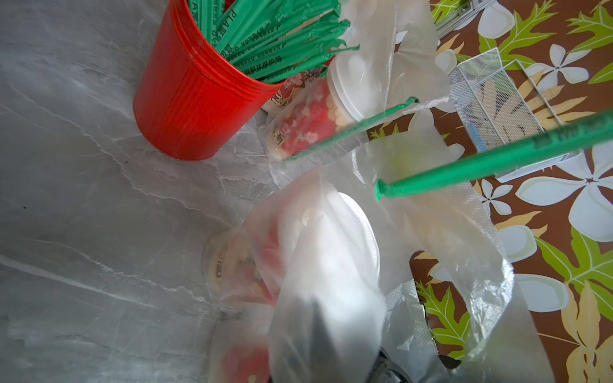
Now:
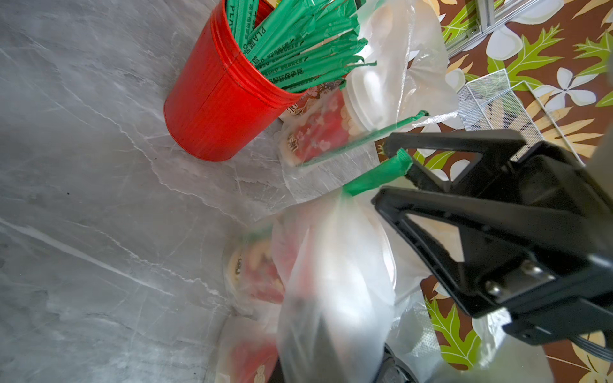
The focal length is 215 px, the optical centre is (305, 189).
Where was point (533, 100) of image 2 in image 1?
[526, 79]
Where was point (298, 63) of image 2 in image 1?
[276, 50]
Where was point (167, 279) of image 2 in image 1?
[146, 291]
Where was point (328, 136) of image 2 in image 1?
[315, 128]
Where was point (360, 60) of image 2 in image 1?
[342, 44]
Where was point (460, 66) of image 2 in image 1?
[451, 46]
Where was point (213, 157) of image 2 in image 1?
[192, 156]
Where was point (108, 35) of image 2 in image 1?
[61, 26]
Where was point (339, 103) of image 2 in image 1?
[324, 91]
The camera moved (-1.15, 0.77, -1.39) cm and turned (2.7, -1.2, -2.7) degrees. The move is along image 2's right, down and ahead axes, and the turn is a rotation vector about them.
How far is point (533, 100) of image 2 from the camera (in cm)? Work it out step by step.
Match in image 1: (526, 79)
Lens distortion: small, but non-square pixels can throw off triangulation
Depth ≈ 54.4 cm
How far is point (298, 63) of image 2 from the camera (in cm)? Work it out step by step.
Match in image 1: (276, 50)
Lens distortion: small, but non-square pixels can throw off triangulation
Depth ≈ 23.2 cm
